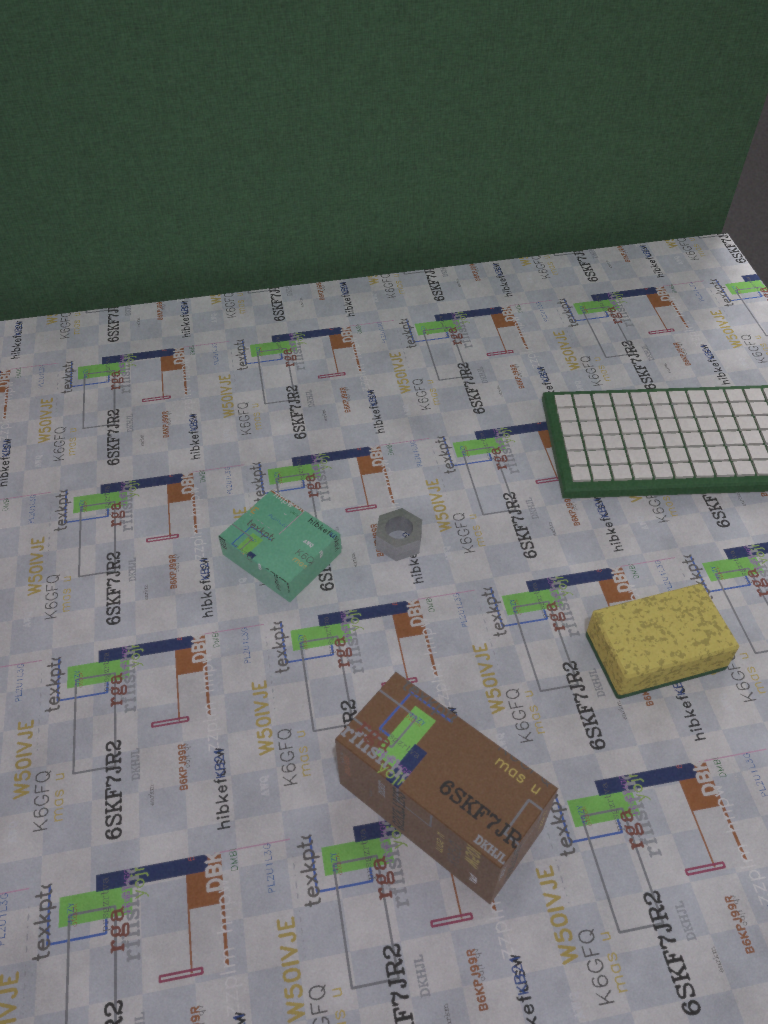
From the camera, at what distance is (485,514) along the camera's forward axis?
2.705 ft

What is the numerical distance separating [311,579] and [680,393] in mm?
416

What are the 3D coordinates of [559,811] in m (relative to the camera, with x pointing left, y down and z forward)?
(-0.127, 0.217, 0.654)

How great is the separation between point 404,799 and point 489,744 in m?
0.067

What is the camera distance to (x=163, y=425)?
0.898 m

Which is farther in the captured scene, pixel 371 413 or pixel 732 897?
pixel 371 413

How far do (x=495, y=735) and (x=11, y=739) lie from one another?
1.216 feet

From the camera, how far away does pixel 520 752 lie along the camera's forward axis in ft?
2.237

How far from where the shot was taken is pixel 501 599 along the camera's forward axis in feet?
2.517

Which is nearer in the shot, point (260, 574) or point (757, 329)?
point (260, 574)

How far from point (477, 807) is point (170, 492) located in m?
0.426

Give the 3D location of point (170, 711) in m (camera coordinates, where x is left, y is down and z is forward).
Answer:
(0.167, 0.156, 0.705)

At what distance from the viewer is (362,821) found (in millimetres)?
650

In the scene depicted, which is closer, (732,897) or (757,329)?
(732,897)

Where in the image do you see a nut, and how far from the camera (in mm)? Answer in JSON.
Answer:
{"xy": [399, 524], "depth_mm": 807}

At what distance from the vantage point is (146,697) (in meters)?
0.712

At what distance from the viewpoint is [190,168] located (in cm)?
93.3

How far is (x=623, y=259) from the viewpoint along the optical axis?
41.76 inches
